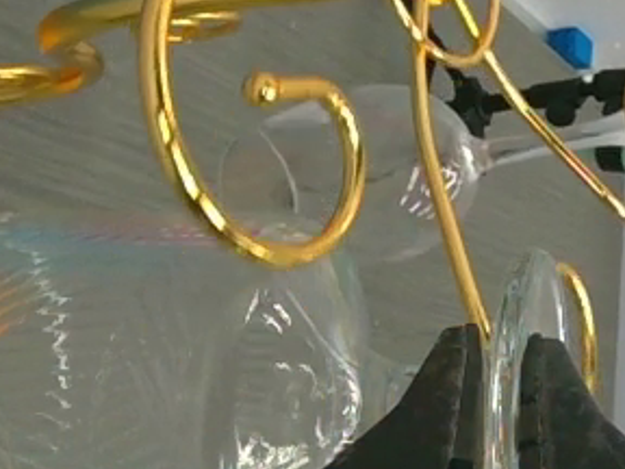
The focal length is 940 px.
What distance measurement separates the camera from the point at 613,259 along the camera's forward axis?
1.022 m

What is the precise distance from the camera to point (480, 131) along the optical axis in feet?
2.344

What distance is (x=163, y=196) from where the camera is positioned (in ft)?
1.875

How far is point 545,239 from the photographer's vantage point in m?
0.909

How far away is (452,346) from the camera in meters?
0.128

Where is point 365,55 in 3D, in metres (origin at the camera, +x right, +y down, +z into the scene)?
(0.043, -0.136, 0.719)

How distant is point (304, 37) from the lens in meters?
0.672

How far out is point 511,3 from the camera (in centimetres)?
89.5

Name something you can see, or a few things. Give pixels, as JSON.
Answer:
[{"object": "bowl", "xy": [92, 359]}]

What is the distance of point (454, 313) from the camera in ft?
2.565
